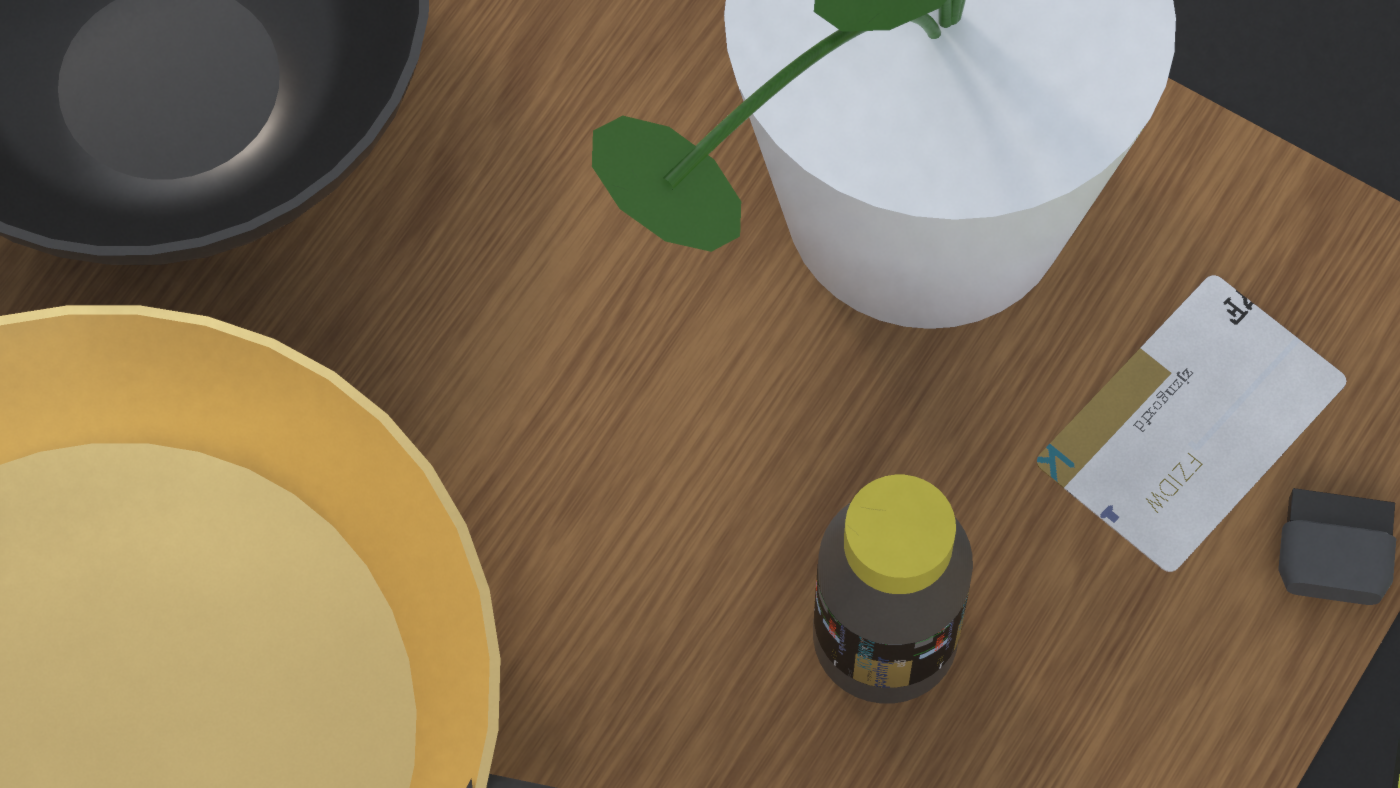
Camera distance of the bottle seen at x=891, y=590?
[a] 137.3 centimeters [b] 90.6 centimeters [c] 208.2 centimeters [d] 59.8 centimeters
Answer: [b]
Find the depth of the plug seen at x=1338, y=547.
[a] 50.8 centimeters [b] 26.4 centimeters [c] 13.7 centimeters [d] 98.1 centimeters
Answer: [d]
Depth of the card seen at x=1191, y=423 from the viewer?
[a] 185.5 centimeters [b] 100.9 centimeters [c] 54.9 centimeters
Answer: [b]
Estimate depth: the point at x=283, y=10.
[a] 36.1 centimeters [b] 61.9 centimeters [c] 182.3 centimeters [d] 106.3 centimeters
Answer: [d]
